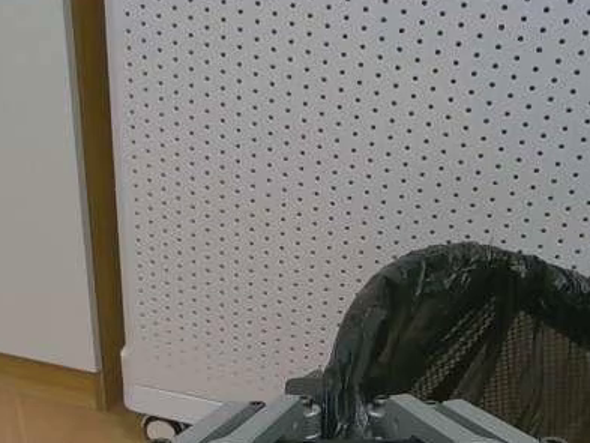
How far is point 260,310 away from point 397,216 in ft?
0.622

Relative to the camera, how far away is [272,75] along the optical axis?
58.2 centimetres

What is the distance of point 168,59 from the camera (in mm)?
606

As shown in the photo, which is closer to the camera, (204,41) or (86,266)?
(204,41)

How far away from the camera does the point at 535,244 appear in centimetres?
56.3

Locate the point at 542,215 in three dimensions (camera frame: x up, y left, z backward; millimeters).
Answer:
(5, -232, -552)

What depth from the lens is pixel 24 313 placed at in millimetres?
804

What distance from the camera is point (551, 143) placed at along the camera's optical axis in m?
0.532

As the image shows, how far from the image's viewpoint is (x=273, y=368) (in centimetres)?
68.2

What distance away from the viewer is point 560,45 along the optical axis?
0.507 metres

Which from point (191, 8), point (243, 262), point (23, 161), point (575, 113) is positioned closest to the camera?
point (575, 113)

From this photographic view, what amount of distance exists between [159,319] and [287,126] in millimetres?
284

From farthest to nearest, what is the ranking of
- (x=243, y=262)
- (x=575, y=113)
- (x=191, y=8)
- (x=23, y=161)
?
(x=23, y=161)
(x=243, y=262)
(x=191, y=8)
(x=575, y=113)

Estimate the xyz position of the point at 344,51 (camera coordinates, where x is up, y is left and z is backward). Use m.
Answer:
(0.156, -0.046, -0.557)

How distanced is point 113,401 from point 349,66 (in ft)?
1.902

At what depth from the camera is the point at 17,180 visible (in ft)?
2.426

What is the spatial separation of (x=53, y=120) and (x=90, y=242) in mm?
152

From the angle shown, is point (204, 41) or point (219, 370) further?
point (219, 370)

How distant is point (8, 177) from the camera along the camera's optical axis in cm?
74.3

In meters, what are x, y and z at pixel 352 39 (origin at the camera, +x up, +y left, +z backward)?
(0.166, -0.052, -0.552)

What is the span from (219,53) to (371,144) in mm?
173

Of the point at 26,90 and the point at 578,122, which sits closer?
the point at 578,122

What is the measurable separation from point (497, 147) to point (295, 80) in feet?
0.658
